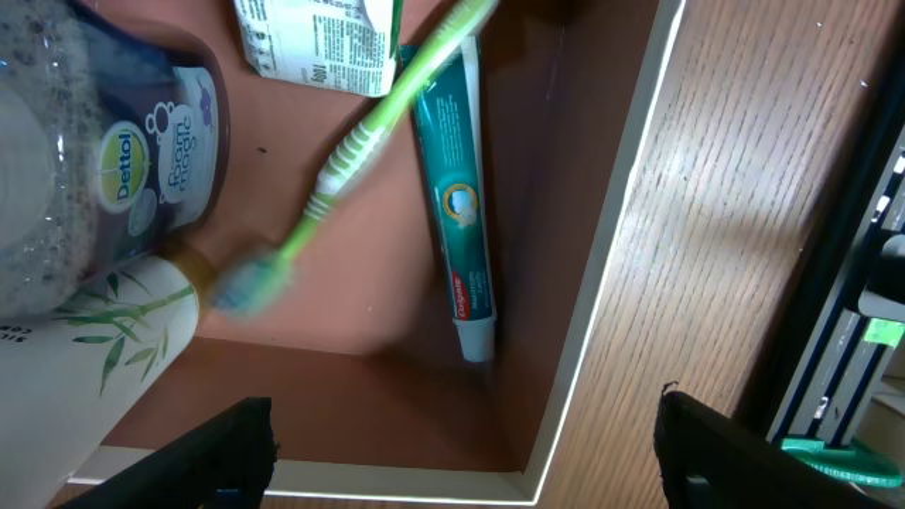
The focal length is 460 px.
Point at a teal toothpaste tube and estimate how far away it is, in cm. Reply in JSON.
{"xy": [447, 105], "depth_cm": 19.6}
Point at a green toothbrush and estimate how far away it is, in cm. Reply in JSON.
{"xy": [252, 287], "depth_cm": 20.4}
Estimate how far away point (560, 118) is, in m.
0.200
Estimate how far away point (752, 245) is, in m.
0.250
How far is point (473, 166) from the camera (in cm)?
20.1
